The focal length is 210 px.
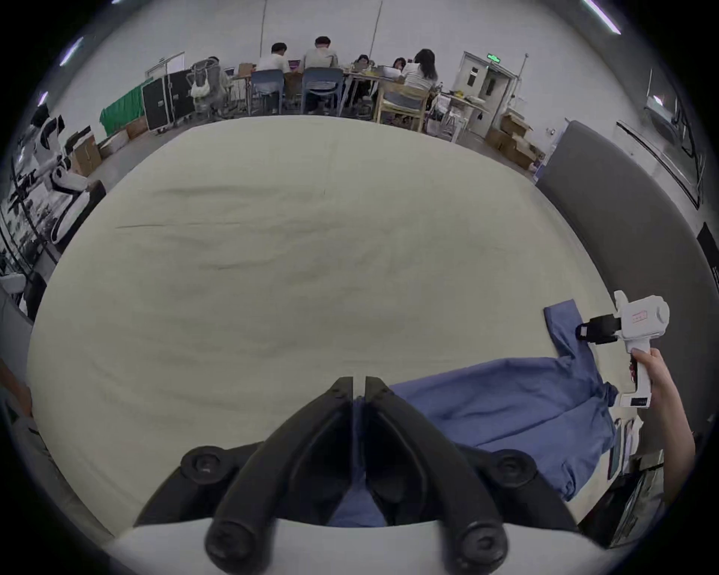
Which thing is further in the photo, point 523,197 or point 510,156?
point 510,156

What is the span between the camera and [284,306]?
0.240 meters

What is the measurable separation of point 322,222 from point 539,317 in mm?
418

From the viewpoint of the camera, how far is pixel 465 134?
3.923m

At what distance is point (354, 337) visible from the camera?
9.20 inches

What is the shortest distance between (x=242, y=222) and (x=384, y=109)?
2603 millimetres

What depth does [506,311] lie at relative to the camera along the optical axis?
289 millimetres

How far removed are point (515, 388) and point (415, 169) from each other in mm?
551

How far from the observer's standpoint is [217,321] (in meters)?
0.214

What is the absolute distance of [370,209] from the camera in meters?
0.367

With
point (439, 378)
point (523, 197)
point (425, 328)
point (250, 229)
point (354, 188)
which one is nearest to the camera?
point (439, 378)

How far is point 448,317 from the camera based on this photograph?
26.8 centimetres

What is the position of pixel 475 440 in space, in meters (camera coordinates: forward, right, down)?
(0.144, 0.106, 0.140)

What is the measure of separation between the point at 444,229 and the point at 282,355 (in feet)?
1.135

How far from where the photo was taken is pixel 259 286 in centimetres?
24.9

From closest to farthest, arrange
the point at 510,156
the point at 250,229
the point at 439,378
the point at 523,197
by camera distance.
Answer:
the point at 439,378 → the point at 250,229 → the point at 523,197 → the point at 510,156

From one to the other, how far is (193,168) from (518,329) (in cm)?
81.4

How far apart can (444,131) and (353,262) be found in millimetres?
3763

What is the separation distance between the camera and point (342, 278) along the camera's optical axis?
0.275 metres

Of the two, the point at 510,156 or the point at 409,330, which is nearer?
the point at 409,330

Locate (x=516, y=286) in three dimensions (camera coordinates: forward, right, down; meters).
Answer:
(0.327, 0.292, -0.004)

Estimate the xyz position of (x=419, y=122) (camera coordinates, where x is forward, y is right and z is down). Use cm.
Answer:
(201.3, 72.8, -202.0)
